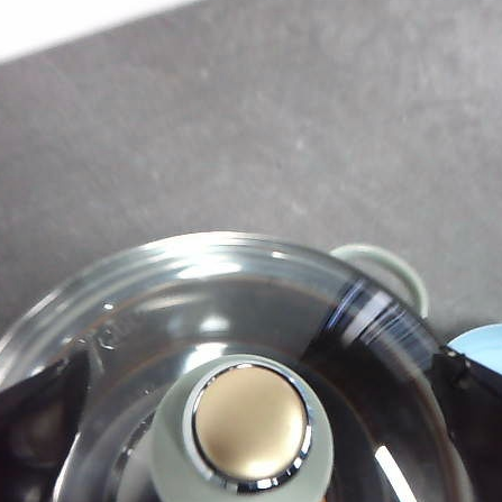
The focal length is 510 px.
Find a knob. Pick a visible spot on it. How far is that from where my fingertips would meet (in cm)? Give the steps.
Where the fingertips would meet: at (262, 365), depth ≈ 13.3 cm
Knob: at (246, 423), depth ≈ 17.9 cm
Ahead = object depth - fingertip depth = 17.9 - 13.3 = 4.6 cm
Right of the fingertips ≈ -0.6 cm
Down from the fingertips ≈ 3.0 cm
Distance = √(ahead² + right² + down²) = √(4.6² + (-0.6)² + 3.0²) = 5.5 cm
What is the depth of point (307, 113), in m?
0.565
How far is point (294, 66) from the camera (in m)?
0.611
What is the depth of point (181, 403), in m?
0.197
